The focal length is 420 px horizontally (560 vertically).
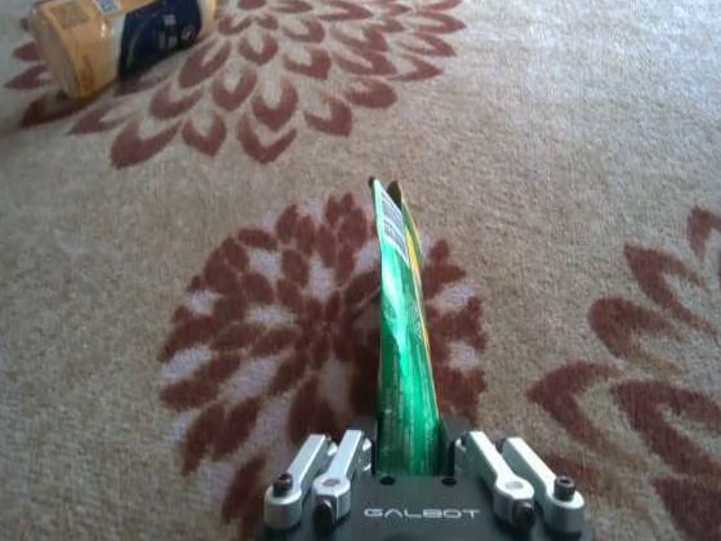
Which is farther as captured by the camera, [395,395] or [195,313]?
[195,313]

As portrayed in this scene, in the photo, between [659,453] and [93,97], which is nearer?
[659,453]

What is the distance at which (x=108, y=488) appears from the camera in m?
0.23

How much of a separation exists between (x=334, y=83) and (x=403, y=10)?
16.7 centimetres

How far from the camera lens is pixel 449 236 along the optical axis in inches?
12.77

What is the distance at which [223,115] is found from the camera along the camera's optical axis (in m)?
0.43

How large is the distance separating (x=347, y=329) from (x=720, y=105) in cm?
43.5

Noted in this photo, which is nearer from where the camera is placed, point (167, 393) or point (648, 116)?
point (167, 393)

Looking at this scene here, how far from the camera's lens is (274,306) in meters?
0.29

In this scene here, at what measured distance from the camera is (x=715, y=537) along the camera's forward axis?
19.7cm

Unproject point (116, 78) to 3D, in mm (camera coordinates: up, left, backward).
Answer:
(156, 264, -477)

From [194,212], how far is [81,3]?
0.22 m

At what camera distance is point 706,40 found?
1.623ft

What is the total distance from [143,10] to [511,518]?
19.87 inches

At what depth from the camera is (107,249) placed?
331mm

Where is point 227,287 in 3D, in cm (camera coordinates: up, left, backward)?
(-0.9, 9.4, -30.5)

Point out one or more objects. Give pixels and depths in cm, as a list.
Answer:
- flat green packet (401, 324): 20.5 cm
- carpet (640, 143): 38.3 cm

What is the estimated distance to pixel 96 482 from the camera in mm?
232
